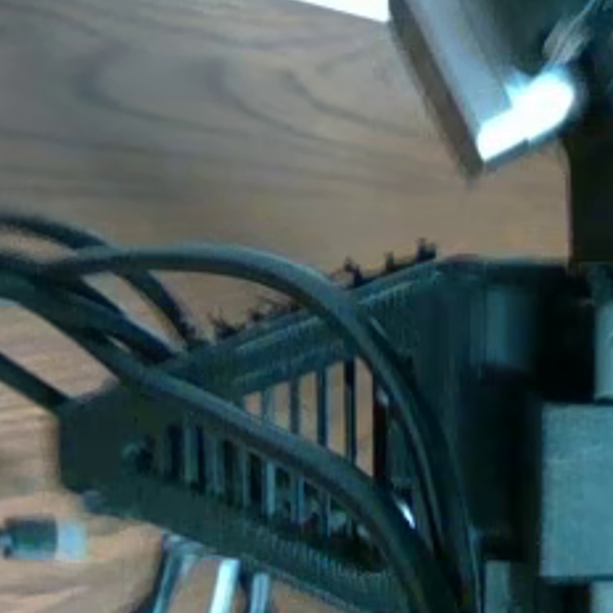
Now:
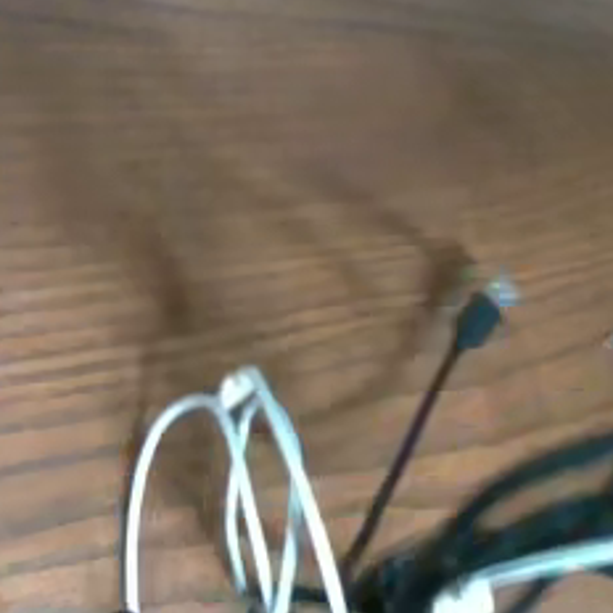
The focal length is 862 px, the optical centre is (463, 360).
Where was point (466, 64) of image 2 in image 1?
[72, 214]
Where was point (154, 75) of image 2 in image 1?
out of view
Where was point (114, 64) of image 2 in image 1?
out of view
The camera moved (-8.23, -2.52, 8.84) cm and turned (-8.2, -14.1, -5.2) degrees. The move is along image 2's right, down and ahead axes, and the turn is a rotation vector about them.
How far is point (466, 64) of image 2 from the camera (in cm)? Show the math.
Same point in image 1: (72, 214)
Lens distortion: small
Without the rotation = (72, 214) rotated by (8.2, 14.1, 5.2) degrees = (316, 74)
Disparity in x = 316 - 466 = -150 px
Pixels from centre = 316 - 463 = -147 px
Depth = (focal length * move right - pixels from centre * move ahead) / disparity = (862 * (-8.23) - (-147) * 8.84) / (-150) = (-7094.26 - (-1299.48)) / (-150) = -5794.78 / (-150) = 38.6 cm
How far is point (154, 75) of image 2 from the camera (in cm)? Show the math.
Same point in image 1: out of view, so can't triangulate
Depth by eye: about 28.7 cm
